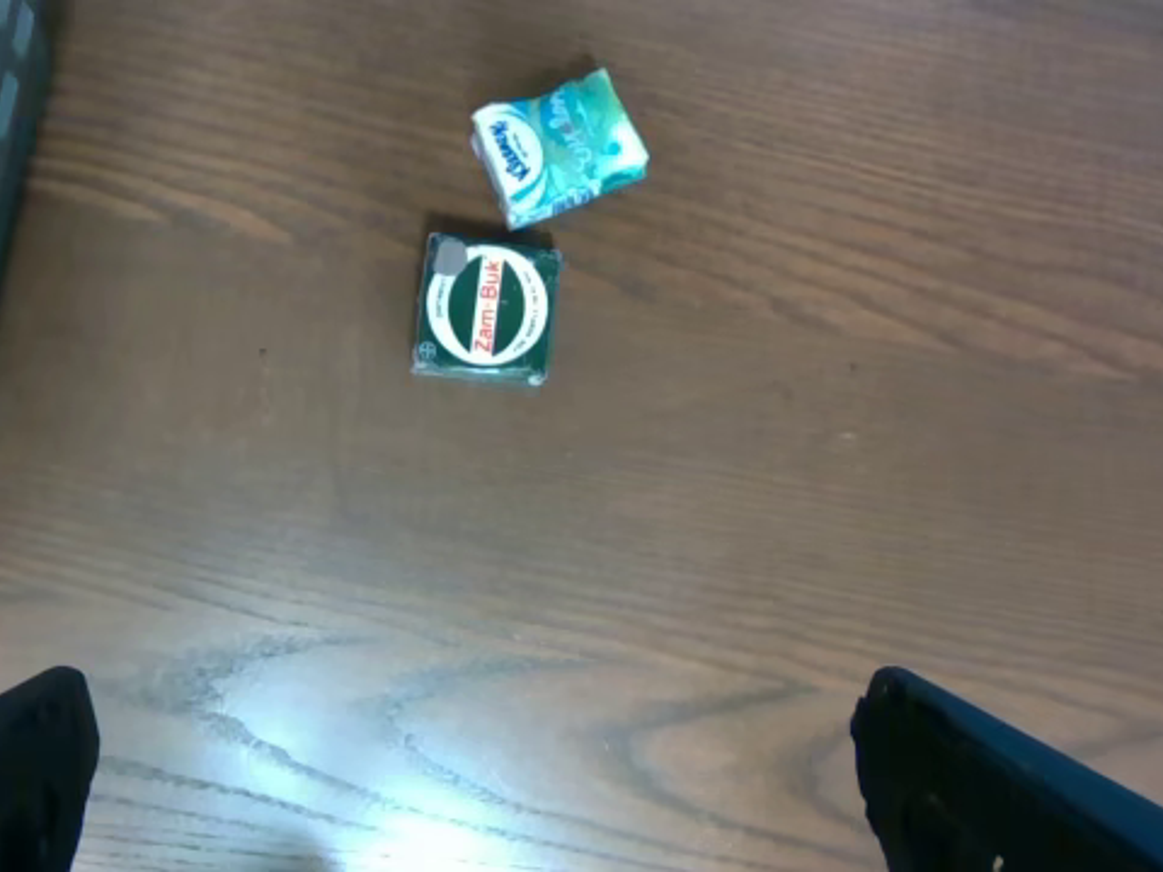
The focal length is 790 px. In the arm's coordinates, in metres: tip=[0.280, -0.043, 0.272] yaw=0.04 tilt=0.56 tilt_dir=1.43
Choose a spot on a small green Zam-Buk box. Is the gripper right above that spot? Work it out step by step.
Small green Zam-Buk box: at (493, 279)
Going straight down, the gripper lands at: (399, 564)
Offset right in the picture ≈ 0.039 m
Offset up in the picture ≈ 0.133 m
Picture right, in the arm's axes = (cos(yaw), sin(yaw)) = (cos(0.04), sin(0.04)) = (0.999, 0.040)
Picture up, in the arm's axes = (-sin(yaw), cos(yaw)) = (-0.040, 0.999)
Move = offset right × picture right + offset up × picture up = 0.039 × (0.999, 0.040) + 0.133 × (-0.040, 0.999) = (0.034, 0.134) m
Target = tip + move = (0.280, -0.043) + (0.034, 0.134) = (0.314, 0.091) m
Distance to move = √(0.034² + 0.134²) = 0.138 m
Lined up (within 0.02 m)? 0.138 ≥ 0.02, so no
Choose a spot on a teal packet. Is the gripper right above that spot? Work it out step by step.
Teal packet: at (556, 144)
Going straight down, the gripper lands at: (399, 564)
Offset right in the picture ≈ 0.066 m
Offset up in the picture ≈ 0.194 m
Picture right, in the arm's axes = (cos(yaw), sin(yaw)) = (cos(0.04), sin(0.04)) = (0.999, 0.040)
Picture up, in the arm's axes = (-sin(yaw), cos(yaw)) = (-0.040, 0.999)
Move = offset right × picture right + offset up × picture up = 0.066 × (0.999, 0.040) + 0.194 × (-0.040, 0.999) = (0.058, 0.196) m
Target = tip + move = (0.280, -0.043) + (0.058, 0.196) = (0.338, 0.153) m
Distance to move = √(0.058² + 0.196²) = 0.204 m
Lined up (within 0.02 m)? 0.204 ≥ 0.02, so no
